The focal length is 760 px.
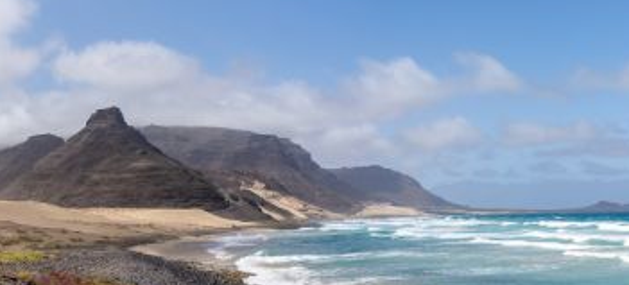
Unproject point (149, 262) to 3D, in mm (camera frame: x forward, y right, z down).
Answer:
(44690, -9757, 7146)

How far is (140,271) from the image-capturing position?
128ft

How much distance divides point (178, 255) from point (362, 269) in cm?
1886

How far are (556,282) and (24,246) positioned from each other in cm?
4088

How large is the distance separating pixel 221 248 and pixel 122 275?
113 ft

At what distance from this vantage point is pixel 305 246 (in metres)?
76.0

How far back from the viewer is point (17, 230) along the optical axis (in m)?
69.7

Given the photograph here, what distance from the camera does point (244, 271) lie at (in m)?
47.4

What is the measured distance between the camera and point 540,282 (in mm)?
39012

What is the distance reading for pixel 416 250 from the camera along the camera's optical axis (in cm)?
6669

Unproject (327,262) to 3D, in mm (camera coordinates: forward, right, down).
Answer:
(55312, 927, 8858)

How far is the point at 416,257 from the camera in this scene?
58073 millimetres

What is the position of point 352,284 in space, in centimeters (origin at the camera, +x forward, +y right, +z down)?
(4078, 205, 771)

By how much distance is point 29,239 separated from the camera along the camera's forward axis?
2542 inches

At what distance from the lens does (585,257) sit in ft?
175
